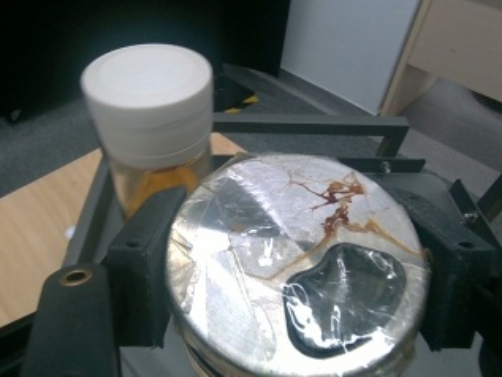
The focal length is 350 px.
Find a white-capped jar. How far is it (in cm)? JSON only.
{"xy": [148, 79], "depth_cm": 14.8}
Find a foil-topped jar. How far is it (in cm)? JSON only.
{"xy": [296, 270], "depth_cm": 5.9}
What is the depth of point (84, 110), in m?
1.61
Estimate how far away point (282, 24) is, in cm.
167.9
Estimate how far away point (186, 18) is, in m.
1.61
